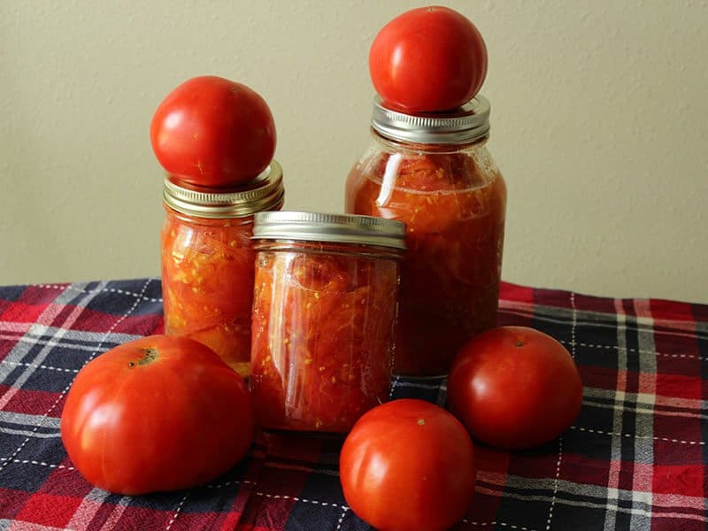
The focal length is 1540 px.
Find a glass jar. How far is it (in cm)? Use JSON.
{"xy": [438, 226], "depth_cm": 94.9}
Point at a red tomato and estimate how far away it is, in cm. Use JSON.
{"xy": [157, 417], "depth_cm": 84.5}
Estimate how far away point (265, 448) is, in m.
0.92
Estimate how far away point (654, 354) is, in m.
1.04
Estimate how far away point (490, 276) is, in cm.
98.8
